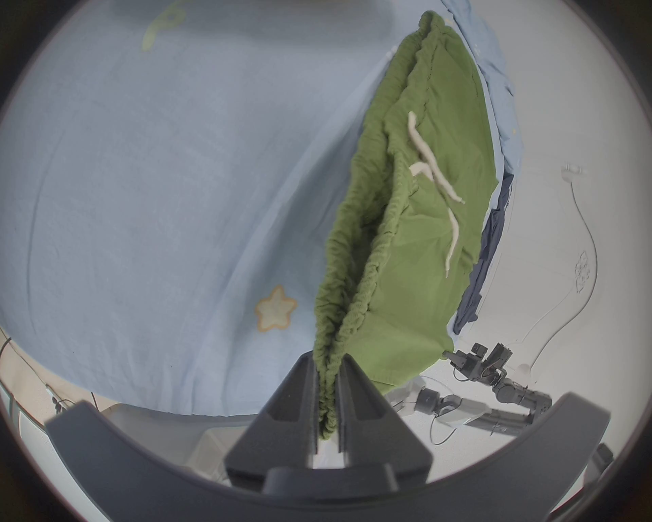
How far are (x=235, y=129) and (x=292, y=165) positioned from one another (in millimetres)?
38

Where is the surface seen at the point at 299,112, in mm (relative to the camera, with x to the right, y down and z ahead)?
(-16, -91, 87)

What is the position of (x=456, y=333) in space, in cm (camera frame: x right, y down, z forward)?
(52.7, 29.0, 57.6)

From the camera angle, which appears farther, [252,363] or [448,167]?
[448,167]

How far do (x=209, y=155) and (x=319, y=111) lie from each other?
0.240 ft

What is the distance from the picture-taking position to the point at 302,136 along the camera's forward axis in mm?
94

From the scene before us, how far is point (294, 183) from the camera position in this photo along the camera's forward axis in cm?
10.2

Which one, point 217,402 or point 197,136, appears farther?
point 217,402

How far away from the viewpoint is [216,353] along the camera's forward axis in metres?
0.106

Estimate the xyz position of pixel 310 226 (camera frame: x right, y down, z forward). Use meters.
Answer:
(-0.010, -0.024, 0.118)

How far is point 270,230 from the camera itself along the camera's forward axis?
0.339ft

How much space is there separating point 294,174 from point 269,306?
90 millimetres

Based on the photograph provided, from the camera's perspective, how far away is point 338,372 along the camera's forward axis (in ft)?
0.235

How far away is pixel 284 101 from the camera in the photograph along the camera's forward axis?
0.080 metres

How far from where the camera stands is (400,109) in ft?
0.362

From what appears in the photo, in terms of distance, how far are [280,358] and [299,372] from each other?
3.40 inches

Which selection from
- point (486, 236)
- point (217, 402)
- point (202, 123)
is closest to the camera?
point (202, 123)

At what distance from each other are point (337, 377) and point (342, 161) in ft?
0.428

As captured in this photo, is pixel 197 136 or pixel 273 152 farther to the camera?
pixel 273 152

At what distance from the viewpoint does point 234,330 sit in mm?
110

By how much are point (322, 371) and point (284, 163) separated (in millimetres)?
113

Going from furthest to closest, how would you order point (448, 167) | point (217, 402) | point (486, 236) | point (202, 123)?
point (486, 236)
point (448, 167)
point (217, 402)
point (202, 123)

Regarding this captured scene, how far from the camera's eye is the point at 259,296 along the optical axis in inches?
4.49
